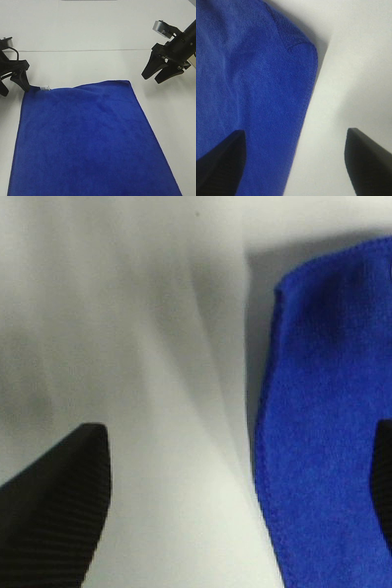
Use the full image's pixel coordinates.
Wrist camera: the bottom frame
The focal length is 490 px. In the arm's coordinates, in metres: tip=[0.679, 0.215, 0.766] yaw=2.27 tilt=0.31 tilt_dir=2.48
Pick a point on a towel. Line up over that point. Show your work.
Towel: at (371, 410)
Going straight down, the gripper lands at: (204, 397)
Offset right in the picture ≈ 0.061 m
Offset up in the picture ≈ -0.012 m
Picture right, in the arm's axes = (cos(yaw), sin(yaw)) = (cos(2.27), sin(2.27)) = (-0.644, 0.765)
Picture up, in the arm's axes = (-sin(yaw), cos(yaw)) = (-0.765, -0.644)
Move = offset right * picture right + offset up * picture up = 0.061 * (-0.644, 0.765) + (-0.012) * (-0.765, -0.644) = (-0.030, 0.054) m
New position = tip + move = (0.679, 0.215) + (-0.030, 0.054) = (0.649, 0.269) m
Distance to move = sqrt((-0.030)^2 + 0.054^2) = 0.062 m
Lined up before moving (within 0.02 m)? 0.062 >= 0.02, so no
